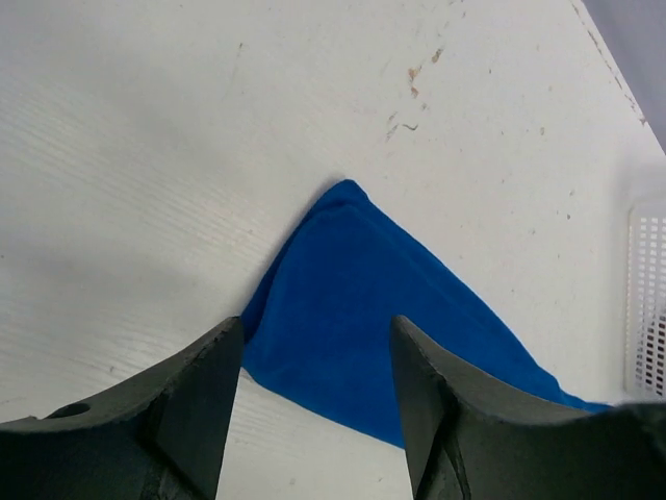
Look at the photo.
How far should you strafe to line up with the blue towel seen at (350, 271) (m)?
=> Estimate: 0.017 metres right.
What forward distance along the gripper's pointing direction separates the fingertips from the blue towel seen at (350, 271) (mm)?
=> Something like 111 millimetres.
